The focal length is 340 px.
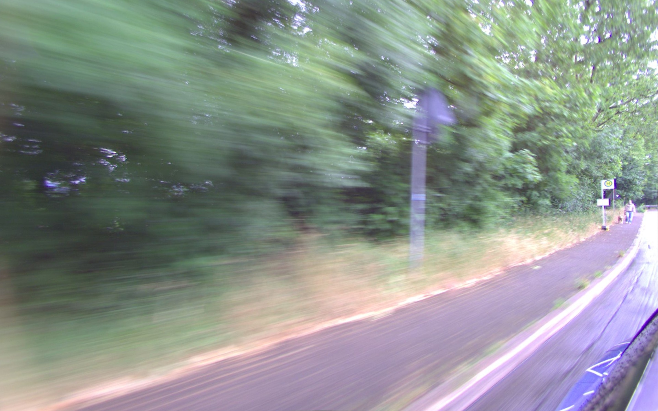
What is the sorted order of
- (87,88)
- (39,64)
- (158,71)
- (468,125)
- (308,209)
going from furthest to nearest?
(468,125)
(308,209)
(158,71)
(87,88)
(39,64)

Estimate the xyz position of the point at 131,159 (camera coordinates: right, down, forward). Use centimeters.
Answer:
(-184, -39, 324)

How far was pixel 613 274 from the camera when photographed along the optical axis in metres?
6.71

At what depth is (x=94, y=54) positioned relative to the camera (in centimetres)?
170

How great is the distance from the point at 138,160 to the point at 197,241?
4.23 ft

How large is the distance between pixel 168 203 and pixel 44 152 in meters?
1.61

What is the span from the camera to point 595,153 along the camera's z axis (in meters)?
14.7

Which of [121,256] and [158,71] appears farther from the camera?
[121,256]

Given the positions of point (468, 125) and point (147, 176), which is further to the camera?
point (468, 125)

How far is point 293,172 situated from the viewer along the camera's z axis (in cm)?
425

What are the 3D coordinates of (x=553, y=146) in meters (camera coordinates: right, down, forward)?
(7.96, -1.85, 11.84)

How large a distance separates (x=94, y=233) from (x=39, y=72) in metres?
3.55

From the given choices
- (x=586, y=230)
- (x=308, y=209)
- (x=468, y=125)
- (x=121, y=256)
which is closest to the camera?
(x=121, y=256)

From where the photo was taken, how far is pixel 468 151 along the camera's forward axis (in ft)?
22.5

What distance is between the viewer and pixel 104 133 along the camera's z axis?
2935 mm

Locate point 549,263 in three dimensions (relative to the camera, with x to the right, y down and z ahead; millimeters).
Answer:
(5117, 1349, 7740)

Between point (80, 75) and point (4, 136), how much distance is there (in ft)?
9.98

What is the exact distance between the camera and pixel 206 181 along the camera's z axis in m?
3.91

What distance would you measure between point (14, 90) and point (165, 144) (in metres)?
0.99

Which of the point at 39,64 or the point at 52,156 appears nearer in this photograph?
the point at 39,64

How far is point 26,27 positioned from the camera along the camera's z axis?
149cm

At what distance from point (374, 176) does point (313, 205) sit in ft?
5.40

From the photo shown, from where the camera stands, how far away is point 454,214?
9.55 m
